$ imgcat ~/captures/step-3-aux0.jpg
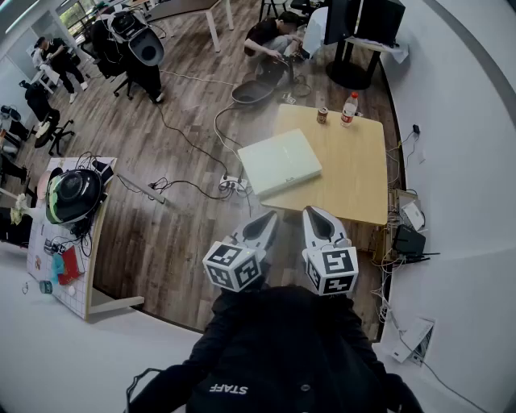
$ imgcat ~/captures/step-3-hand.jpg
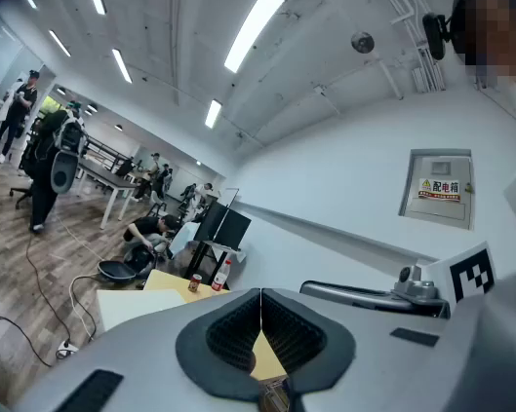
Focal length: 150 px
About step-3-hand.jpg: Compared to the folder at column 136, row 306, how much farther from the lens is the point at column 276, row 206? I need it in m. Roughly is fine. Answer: Approximately 1.6 m.
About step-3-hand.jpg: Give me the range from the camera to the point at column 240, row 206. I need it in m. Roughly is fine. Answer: Approximately 3.3 m.
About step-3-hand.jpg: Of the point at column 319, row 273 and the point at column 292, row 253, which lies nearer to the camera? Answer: The point at column 319, row 273.
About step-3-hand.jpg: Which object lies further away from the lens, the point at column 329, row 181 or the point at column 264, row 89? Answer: The point at column 264, row 89.
